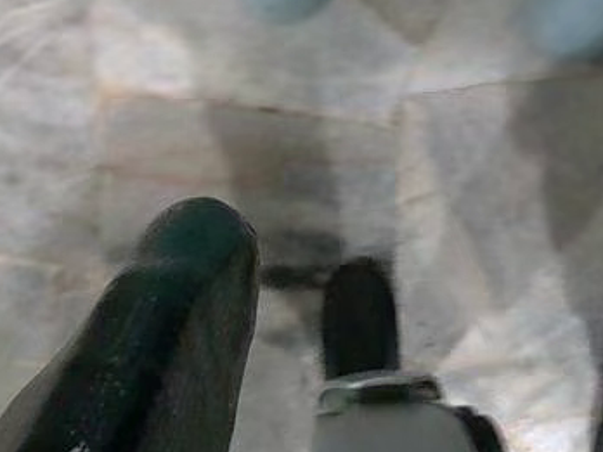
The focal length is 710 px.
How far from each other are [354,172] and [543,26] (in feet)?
0.689

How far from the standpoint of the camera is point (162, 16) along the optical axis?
64.8cm

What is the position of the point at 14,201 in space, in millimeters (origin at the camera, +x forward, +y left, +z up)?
(672, 254, 23)

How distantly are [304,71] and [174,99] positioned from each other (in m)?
0.120

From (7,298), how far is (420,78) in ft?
1.381

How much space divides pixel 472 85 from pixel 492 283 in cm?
18.3

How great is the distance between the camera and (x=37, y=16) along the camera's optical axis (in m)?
0.660

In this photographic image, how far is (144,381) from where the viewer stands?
65 millimetres

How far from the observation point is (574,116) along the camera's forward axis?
61.8 cm

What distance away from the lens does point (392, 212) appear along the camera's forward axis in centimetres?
64.0

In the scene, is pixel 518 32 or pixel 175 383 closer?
pixel 175 383

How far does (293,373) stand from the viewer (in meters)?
0.658

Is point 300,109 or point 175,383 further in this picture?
point 300,109

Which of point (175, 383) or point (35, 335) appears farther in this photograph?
point (35, 335)

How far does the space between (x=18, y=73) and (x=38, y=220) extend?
0.439 ft

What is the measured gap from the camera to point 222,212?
0.100 meters

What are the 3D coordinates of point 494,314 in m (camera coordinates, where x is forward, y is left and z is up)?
(0.639, -0.178, -0.082)

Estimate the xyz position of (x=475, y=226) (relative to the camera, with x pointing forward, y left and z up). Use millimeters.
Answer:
(634, -160, 0)

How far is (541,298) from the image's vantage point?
634mm

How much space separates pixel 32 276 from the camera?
0.675m

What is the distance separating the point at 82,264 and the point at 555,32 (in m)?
0.464
